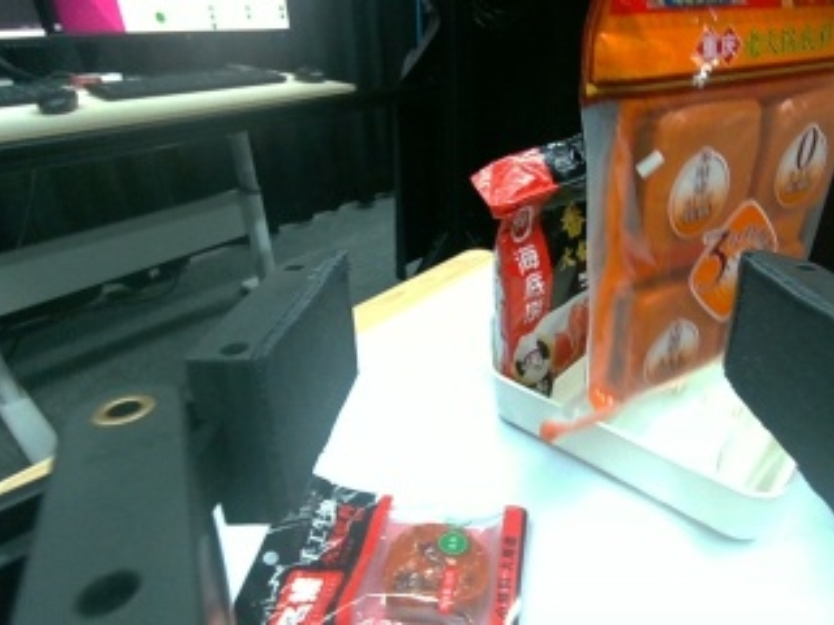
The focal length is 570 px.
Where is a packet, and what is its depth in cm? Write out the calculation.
Pixel: (366, 563)
Opposite edges: (261, 550), (522, 550)
Size in pixels = 522 - 261 = 261 px
Physical size ~ 15.2 cm
Depth = focal length * physical size / size in pixels = 570 * 15.2 / 261 = 33.2 cm
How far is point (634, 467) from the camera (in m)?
0.374
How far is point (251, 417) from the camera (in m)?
0.075
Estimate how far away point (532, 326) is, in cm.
41.4
